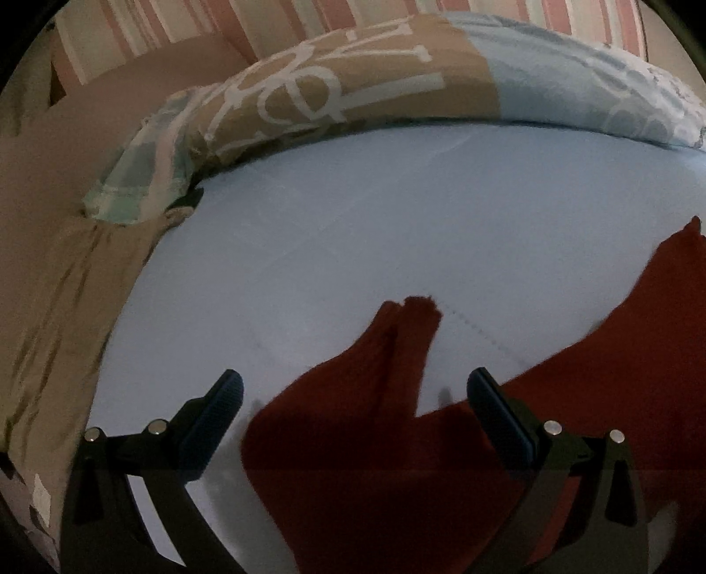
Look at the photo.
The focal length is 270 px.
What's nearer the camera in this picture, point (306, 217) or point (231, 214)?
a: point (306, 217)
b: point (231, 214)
a
